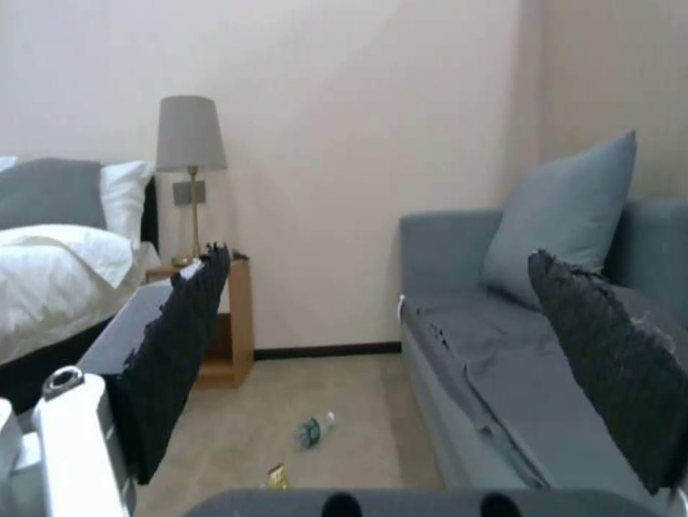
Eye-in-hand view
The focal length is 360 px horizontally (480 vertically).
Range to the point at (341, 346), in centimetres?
The depth is 195.1 centimetres.

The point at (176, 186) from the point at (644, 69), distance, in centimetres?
Somewhere around 208.0 centimetres.

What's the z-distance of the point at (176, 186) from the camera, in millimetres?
That's 1903 millimetres.

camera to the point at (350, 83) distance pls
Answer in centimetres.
Somewhere near 184.4 centimetres.

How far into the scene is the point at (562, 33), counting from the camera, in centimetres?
Looks like 164.4 centimetres.

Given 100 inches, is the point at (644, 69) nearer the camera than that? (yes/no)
yes

